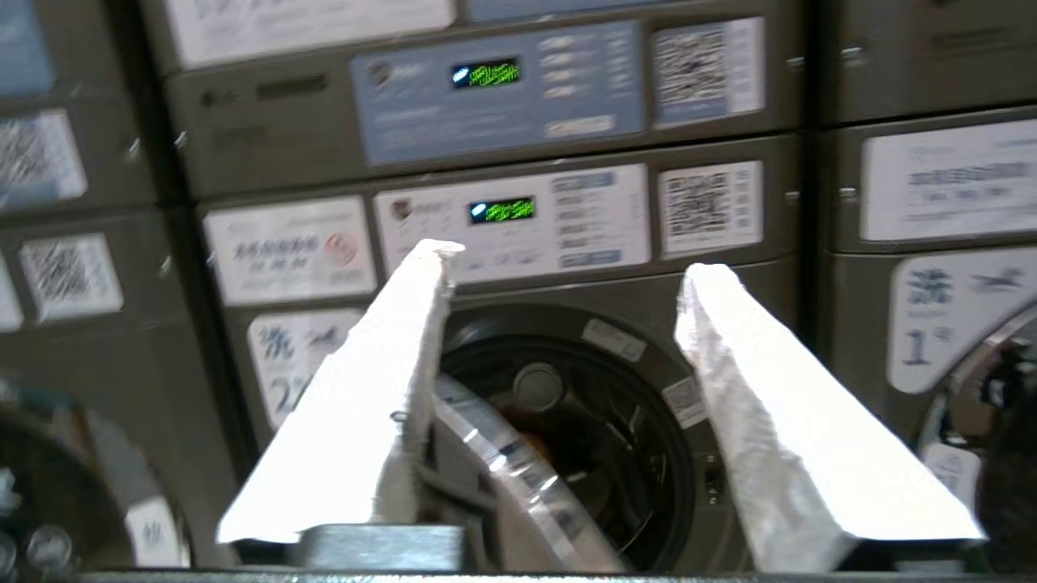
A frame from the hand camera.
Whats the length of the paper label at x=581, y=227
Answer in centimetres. 27.1
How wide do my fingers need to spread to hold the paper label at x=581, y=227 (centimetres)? 10.1
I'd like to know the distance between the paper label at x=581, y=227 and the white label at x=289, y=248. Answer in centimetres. 30.2
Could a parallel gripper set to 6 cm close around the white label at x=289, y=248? No.
